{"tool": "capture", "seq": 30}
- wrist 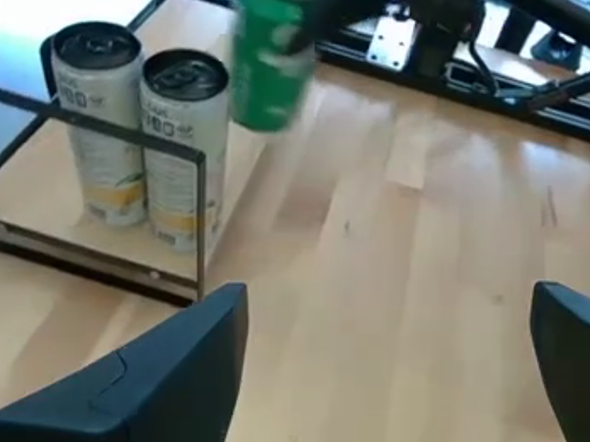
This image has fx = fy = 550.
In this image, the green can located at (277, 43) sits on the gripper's left.
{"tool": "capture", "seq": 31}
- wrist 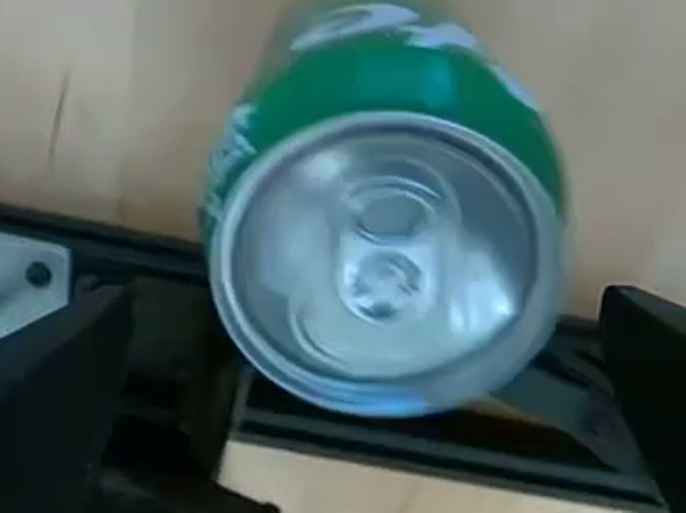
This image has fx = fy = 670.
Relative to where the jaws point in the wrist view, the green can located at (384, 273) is 5 millimetres up.
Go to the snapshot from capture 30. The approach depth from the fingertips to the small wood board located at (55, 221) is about 313 millimetres.
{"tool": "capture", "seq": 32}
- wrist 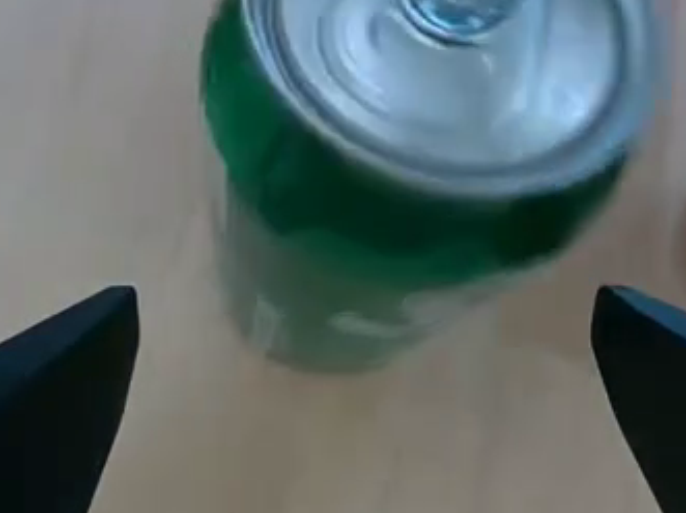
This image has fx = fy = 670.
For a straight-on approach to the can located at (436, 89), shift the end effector 10 millimetres to the right and 37 millimetres up.
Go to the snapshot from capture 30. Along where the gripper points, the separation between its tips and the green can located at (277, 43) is 308 millimetres.
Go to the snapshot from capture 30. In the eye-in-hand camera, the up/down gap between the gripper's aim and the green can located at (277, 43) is 33 millimetres up.
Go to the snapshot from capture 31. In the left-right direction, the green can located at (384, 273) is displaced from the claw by 5 millimetres to the right.
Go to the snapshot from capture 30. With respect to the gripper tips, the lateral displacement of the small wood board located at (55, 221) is 234 millimetres to the left.
